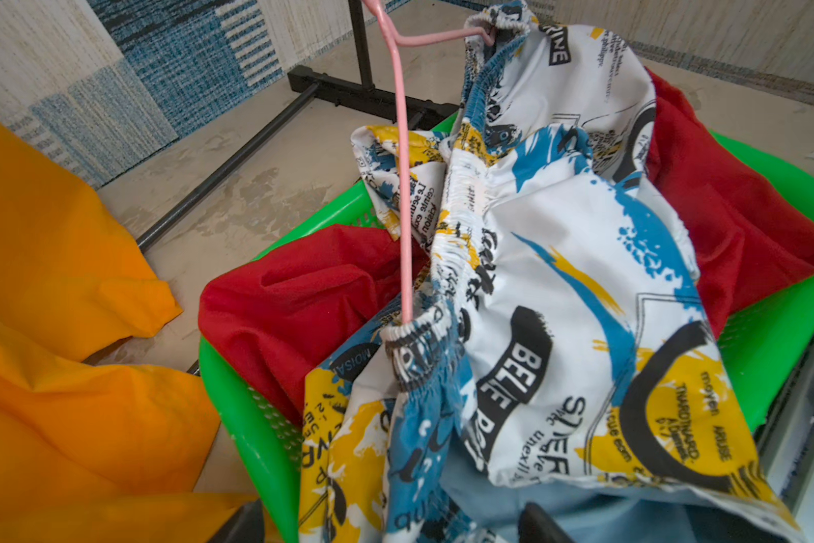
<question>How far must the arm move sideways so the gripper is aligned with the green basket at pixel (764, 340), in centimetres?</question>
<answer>18.7 cm to the right</answer>
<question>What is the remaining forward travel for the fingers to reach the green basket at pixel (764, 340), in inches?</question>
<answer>3.2 in</answer>
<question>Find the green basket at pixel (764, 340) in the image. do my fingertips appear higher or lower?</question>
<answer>lower</answer>
